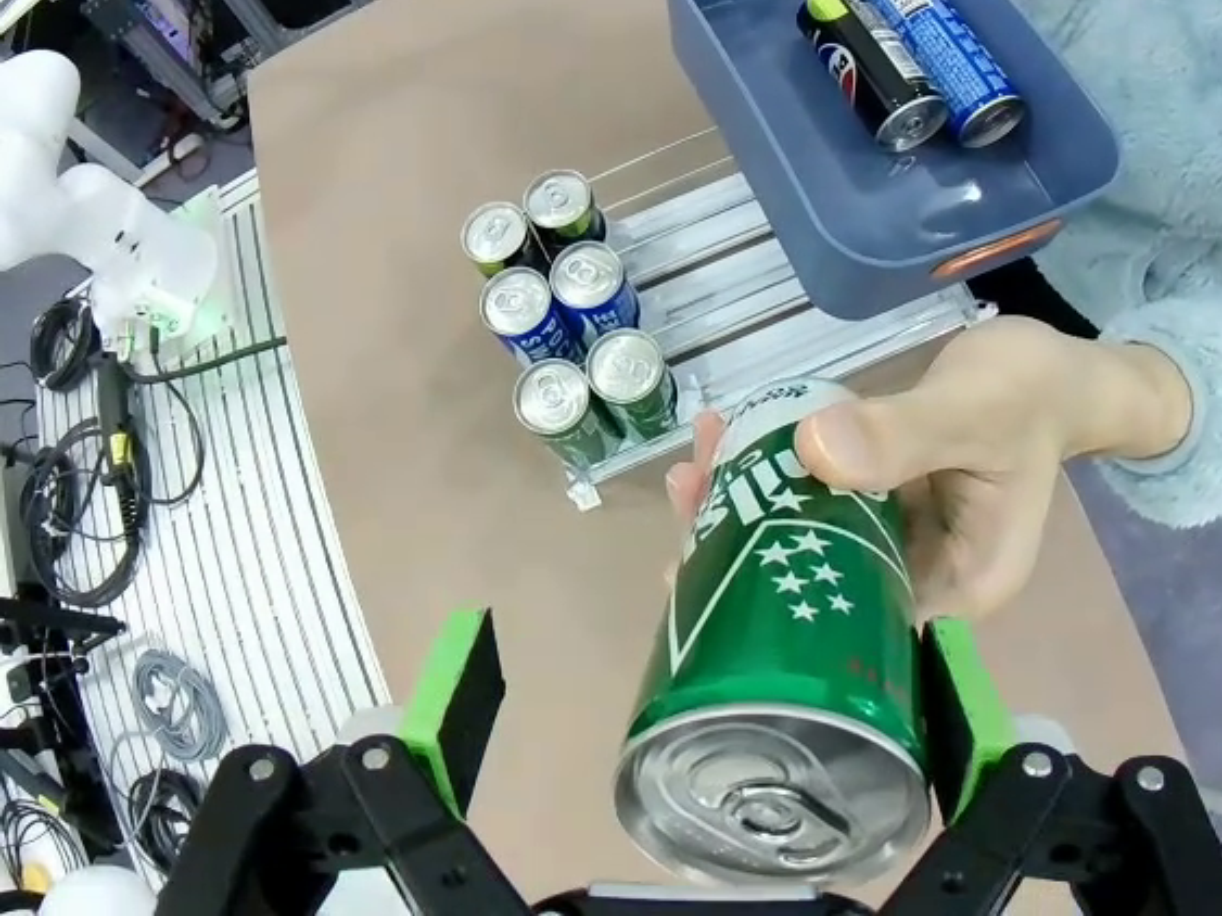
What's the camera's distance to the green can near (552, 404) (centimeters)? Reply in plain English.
In camera coordinates, the green can near (552, 404) has a depth of 50.7 cm.
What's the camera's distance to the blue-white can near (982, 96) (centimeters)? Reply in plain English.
In camera coordinates, the blue-white can near (982, 96) has a depth of 41.5 cm.
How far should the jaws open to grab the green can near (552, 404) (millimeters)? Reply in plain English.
The real-world width of the green can near (552, 404) is close to 44 mm.
